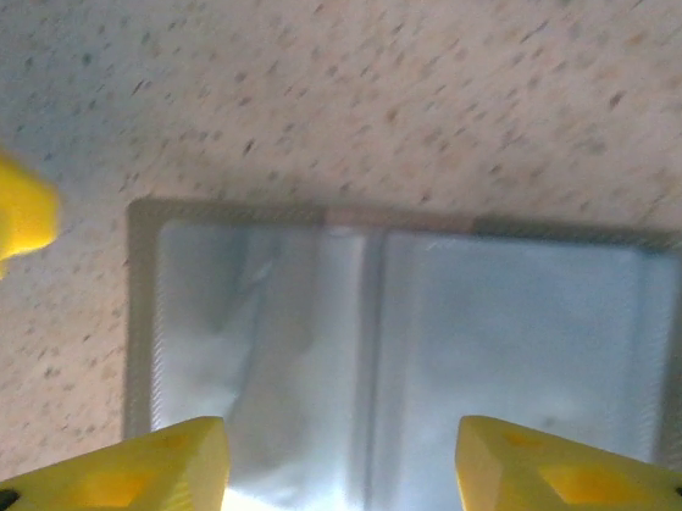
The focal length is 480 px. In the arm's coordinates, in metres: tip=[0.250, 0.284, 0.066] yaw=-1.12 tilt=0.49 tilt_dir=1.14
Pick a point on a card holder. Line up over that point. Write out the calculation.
Card holder: at (405, 367)
Spot straight below the gripper: (391, 370)
Gap right in the picture ≈ 0.004 m
Gap up in the picture ≈ 0.000 m
Picture right, in the arm's axes = (cos(yaw), sin(yaw)) = (cos(-1.12), sin(-1.12)) = (0.436, -0.900)
Picture up, in the arm's axes = (-sin(yaw), cos(yaw)) = (0.900, 0.436)
Move = gap right × picture right + gap up × picture up = 0.004 × (0.436, -0.900) + 0.000 × (0.900, 0.436) = (0.002, -0.004) m
New position = tip + move = (0.250, 0.284) + (0.002, -0.004) = (0.252, 0.280) m
Length of the move = √(0.002² + (-0.004)²) = 0.004 m
Lined up before the move (within 0.02 m)? 0.004 < 0.02, so yes
